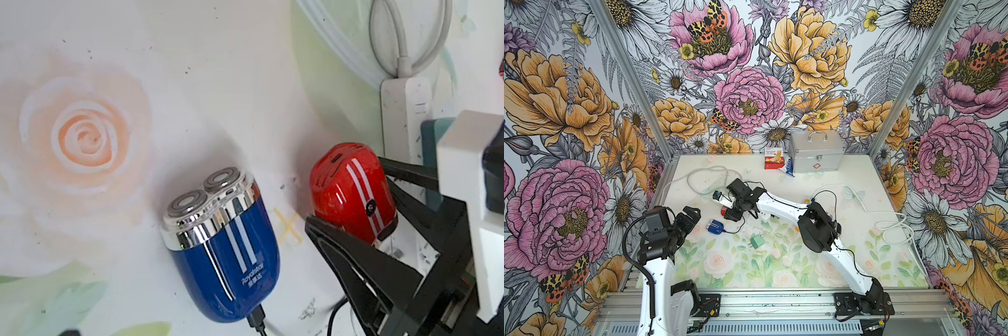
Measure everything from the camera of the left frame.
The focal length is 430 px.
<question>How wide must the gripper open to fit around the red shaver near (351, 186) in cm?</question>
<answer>6.3 cm.</answer>
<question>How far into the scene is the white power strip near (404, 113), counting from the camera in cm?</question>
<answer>34.6 cm.</answer>
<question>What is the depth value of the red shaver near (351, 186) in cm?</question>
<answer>26.8 cm.</answer>
